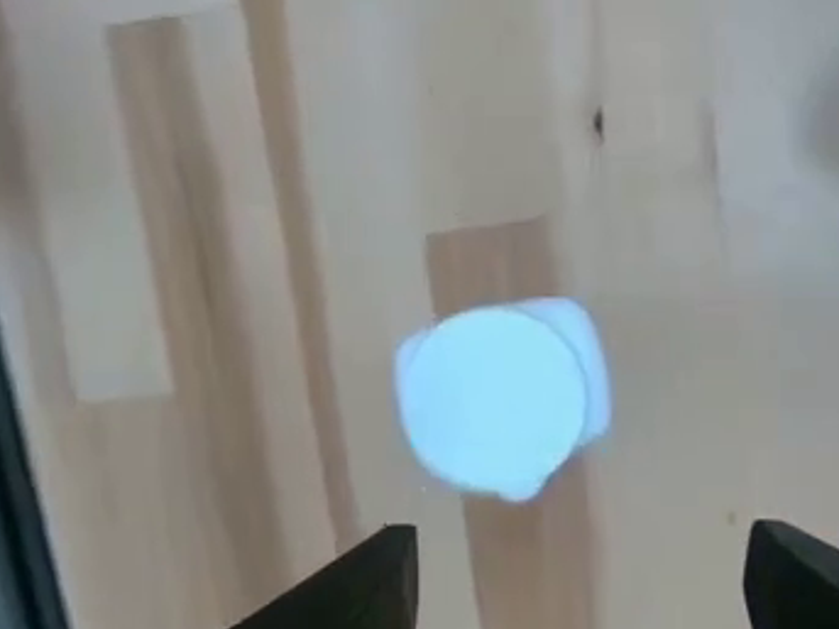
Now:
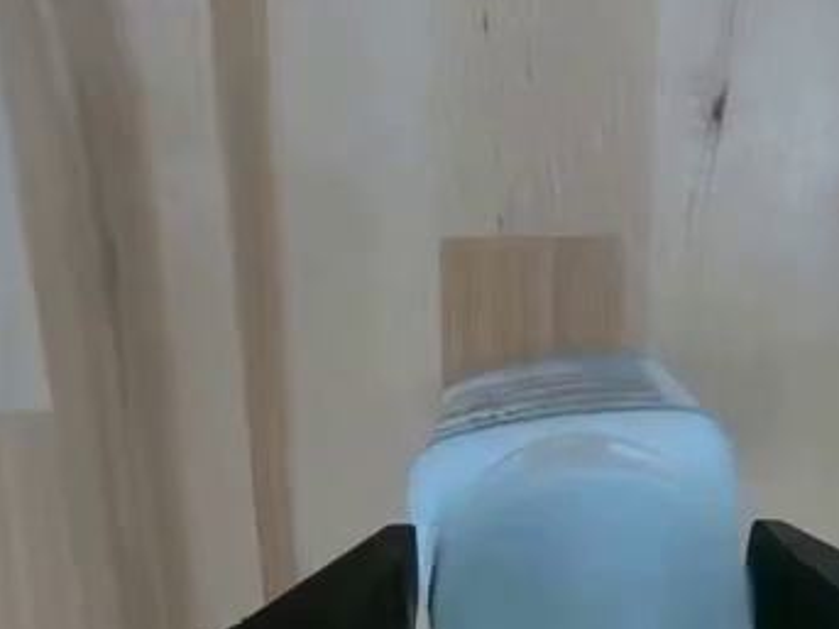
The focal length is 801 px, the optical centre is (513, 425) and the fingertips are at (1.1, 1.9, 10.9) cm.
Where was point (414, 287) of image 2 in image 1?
[411, 273]
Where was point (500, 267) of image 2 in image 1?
[468, 251]
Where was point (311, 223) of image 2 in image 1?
[337, 236]
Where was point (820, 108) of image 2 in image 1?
[668, 107]
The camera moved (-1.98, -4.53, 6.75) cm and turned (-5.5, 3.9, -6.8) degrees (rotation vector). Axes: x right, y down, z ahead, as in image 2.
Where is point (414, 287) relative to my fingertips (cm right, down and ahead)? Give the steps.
In image 1: (411, 273)
Lens distortion: small
Without the rotation = (411, 273) rotated by (5.5, -3.9, 6.8) degrees = (376, 175)
Disparity in y = 175 - 287 = -112 px
Pixels from centre = 175 - 425 = -250 px
Depth = (focal length * move down - pixels from centre * move ahead) / disparity = (801 * (-4.53) - (-250) * 6.75) / (-112) = (-3628.53 - (-1687.5)) / (-112) = -1941.03 / (-112) = 17.3 cm
Right of the camera = (x - centre x) * depth / focal length = (414 - 513) * 17.3 / 801 = -2.1 cm
Down from the camera = (y - centre y) * depth / focal length = (287 - 425) * 17.3 / 801 = -3.0 cm
Offset = (right, down, depth) - fingertips = (-2.1, -3.0, 17.3) - (1.1, 1.9, 10.9) = (-3.2, -4.9, 6.4) cm
Between the fingers? no
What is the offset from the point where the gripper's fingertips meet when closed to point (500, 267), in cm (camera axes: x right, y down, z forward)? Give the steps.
In image 1: (468, 251)
Lens distortion: small
Without the rotation = (468, 251) rotated by (5.5, -3.9, 6.8) degrees = (437, 160)
Disparity in y = 160 - 267 = -107 px
Pixels from centre = 160 - 425 = -265 px
Depth = (focal length * move down - pixels from centre * move ahead) / disparity = (801 * (-4.53) - (-265) * 6.75) / (-107) = (-3628.53 - (-1788.75)) / (-107) = -1839.78 / (-107) = 17.2 cm
Right of the camera = (x - centre x) * depth / focal length = (500 - 513) * 17.2 / 801 = -0.3 cm
Down from the camera = (y - centre y) * depth / focal length = (267 - 425) * 17.2 / 801 = -3.4 cm
Offset = (right, down, depth) - fingertips = (-0.3, -3.4, 17.2) - (1.1, 1.9, 10.9) = (-1.4, -5.3, 6.3) cm
Between the fingers? no
